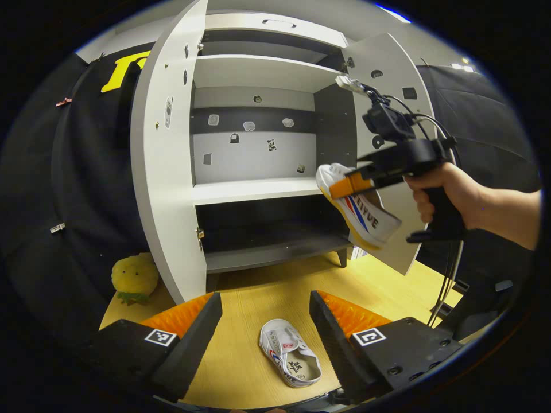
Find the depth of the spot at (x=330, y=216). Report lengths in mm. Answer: approximately 667 millimetres
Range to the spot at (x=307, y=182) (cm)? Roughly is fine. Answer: approximately 57 centimetres
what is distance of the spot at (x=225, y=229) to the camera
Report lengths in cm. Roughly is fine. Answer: approximately 64 centimetres
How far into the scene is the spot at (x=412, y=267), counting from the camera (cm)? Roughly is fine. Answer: approximately 52 centimetres
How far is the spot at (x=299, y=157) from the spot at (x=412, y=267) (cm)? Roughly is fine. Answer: approximately 68 centimetres
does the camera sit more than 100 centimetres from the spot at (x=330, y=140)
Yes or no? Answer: no
